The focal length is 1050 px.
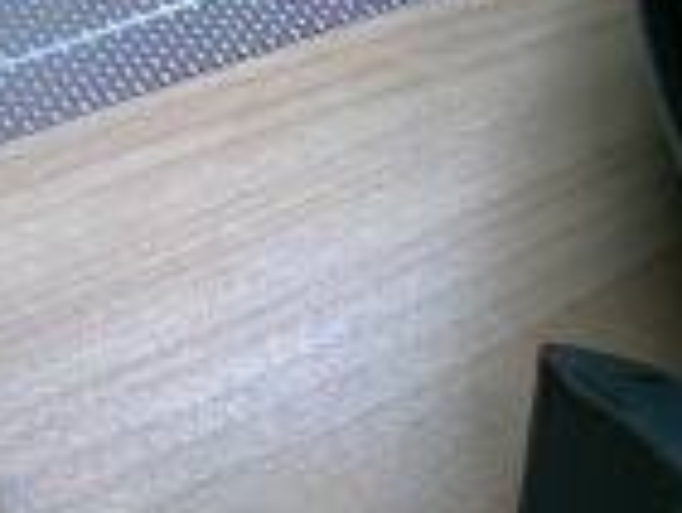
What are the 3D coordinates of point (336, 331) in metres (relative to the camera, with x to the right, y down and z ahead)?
(-0.001, 0.009, 0.122)

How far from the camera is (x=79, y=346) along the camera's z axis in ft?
0.38

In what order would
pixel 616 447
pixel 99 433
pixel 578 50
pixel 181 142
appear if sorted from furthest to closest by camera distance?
pixel 578 50 > pixel 181 142 > pixel 99 433 > pixel 616 447

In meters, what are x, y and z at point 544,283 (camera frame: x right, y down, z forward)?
(0.023, 0.004, 0.131)

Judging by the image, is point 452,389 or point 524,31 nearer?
point 452,389

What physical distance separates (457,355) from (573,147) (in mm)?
37

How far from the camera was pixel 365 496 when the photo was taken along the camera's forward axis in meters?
0.11

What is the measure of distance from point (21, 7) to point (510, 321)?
0.08 meters

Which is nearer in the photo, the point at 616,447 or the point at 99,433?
the point at 616,447

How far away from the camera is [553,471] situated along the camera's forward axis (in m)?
0.09

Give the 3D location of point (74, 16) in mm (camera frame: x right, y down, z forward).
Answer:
(-37, -33, 144)

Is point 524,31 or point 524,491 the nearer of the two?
point 524,491

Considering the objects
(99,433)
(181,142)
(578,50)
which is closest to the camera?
(99,433)

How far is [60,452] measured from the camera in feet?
0.35

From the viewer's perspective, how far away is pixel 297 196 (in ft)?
0.43

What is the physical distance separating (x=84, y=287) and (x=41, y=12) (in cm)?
4.6

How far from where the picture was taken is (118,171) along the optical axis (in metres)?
0.13

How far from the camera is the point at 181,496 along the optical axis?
0.350 ft

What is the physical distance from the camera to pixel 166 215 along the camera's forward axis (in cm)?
12.7

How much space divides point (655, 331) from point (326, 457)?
4.2cm

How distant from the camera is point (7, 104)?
13.4 centimetres

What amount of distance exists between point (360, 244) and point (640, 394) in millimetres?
48
